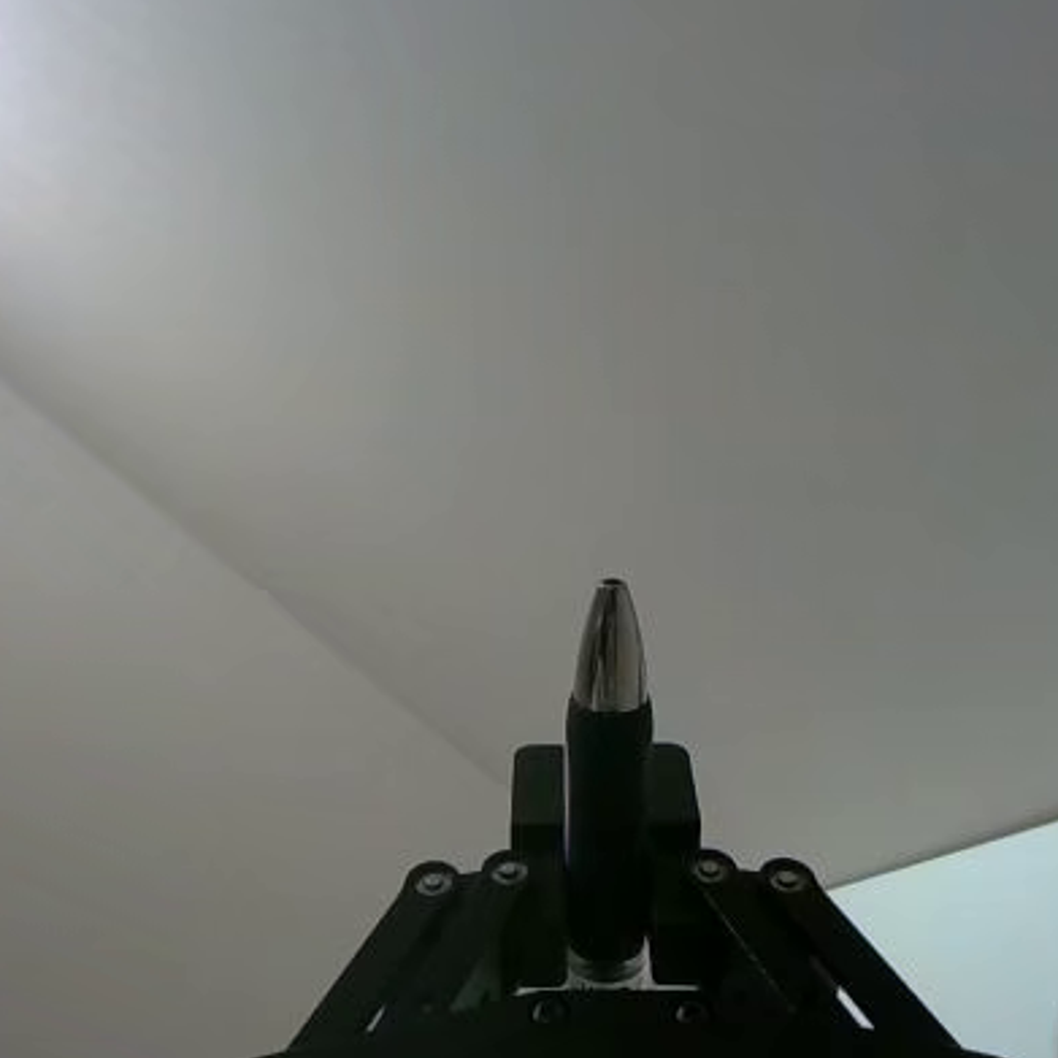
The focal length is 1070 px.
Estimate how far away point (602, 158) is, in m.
0.403
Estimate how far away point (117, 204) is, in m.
0.629
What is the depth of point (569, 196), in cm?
42.6
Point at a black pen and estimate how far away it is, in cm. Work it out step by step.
Location: (599, 761)
Endpoints: (608, 580), (608, 961)
Span in pixels = 961 − 580 = 381 px
True span ≈ 5.4 cm
Distance = focal length × true span / span in pixels = 1070 × 5.4 / 381 = 15.2 cm
